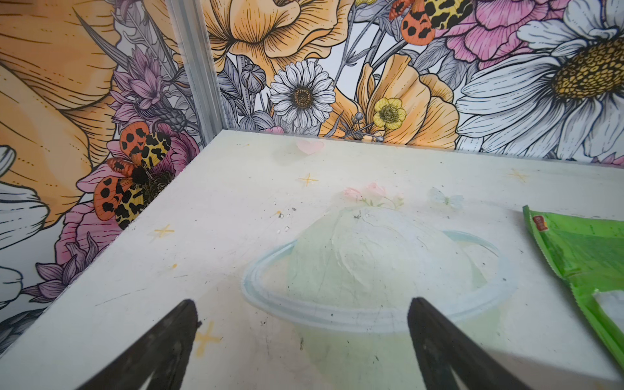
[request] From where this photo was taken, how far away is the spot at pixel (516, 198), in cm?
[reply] 30.3 centimetres
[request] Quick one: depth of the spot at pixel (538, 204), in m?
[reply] 0.294 metres
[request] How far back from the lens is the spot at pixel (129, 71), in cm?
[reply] 29.5 centimetres
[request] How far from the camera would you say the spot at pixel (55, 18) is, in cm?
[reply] 21.5 centimetres
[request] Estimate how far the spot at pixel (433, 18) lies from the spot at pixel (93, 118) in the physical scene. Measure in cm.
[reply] 47.1 centimetres
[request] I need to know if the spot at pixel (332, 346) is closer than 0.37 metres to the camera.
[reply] Yes
